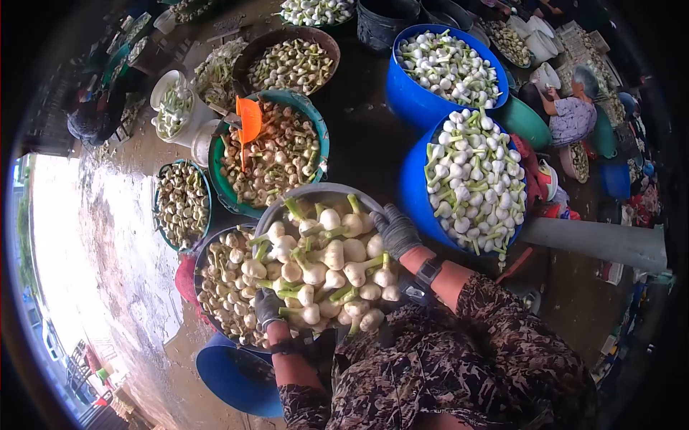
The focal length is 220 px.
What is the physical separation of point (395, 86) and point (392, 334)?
102.1 centimetres

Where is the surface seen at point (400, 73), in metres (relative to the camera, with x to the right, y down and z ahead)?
(0.234, -0.631, 0.782)

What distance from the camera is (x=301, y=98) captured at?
79.1cm

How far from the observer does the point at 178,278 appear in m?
1.052

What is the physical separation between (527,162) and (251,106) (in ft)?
4.220

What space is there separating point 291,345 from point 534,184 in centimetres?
116.9

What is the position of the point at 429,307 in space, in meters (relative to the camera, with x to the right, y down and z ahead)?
(0.236, 0.253, 0.561)

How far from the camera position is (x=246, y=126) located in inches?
28.19

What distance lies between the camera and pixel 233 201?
2.672 ft

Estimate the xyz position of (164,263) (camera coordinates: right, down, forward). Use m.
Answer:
(-1.401, 0.342, 1.245)

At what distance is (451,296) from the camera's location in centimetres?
34.0

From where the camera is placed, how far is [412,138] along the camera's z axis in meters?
1.087

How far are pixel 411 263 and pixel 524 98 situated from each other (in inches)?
57.05

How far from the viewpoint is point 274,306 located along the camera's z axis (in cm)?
44.9

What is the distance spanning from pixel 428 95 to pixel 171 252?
184.3 cm

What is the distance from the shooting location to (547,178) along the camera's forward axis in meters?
0.800

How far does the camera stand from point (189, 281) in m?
1.024

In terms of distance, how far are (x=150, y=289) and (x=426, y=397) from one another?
2.173 m
